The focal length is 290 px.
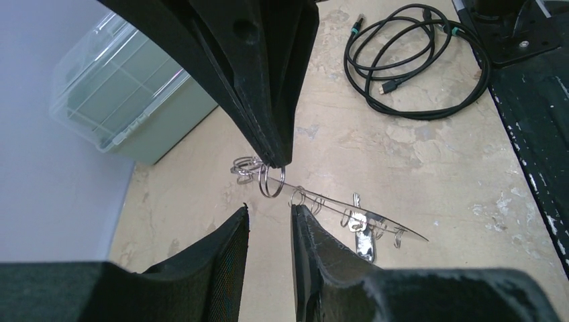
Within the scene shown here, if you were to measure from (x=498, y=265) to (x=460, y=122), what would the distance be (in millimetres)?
175

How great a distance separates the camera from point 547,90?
332 mm

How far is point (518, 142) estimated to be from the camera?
0.325m

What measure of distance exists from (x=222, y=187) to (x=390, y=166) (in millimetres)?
287

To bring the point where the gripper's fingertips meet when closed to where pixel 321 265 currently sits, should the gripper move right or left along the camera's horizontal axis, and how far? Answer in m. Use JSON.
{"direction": "right", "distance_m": 0.017}

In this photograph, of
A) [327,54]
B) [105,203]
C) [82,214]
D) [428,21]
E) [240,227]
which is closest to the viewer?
[240,227]

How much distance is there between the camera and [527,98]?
0.339 metres

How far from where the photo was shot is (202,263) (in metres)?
0.077

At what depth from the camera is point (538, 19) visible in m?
0.367

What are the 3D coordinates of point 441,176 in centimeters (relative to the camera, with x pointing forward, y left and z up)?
(35.0, -18.6, -1.6)

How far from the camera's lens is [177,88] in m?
0.524

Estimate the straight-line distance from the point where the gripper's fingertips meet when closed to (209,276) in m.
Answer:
0.079

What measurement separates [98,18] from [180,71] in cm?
39.2

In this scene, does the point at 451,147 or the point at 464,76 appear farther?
the point at 464,76

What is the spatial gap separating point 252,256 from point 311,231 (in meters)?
0.341

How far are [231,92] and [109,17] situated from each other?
0.608 metres

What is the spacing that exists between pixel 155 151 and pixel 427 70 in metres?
0.534

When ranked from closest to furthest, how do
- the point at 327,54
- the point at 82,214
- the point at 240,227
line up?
the point at 240,227
the point at 327,54
the point at 82,214

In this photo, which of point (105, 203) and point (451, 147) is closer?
point (451, 147)

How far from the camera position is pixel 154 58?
0.493 metres

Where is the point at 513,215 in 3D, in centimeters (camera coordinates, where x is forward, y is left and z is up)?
(29.9, -23.6, -5.5)

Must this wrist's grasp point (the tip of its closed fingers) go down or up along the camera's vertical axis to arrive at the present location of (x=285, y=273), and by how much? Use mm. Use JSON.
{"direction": "down", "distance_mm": 124}

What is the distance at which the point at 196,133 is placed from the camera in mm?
616

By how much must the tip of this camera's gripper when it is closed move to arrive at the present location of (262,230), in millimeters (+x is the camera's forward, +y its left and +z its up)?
(287, 33, -77)

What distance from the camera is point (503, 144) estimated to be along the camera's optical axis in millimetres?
332

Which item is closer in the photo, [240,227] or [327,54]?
[240,227]

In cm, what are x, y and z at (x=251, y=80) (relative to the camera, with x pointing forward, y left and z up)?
(10.7, 1.4, 3.1)
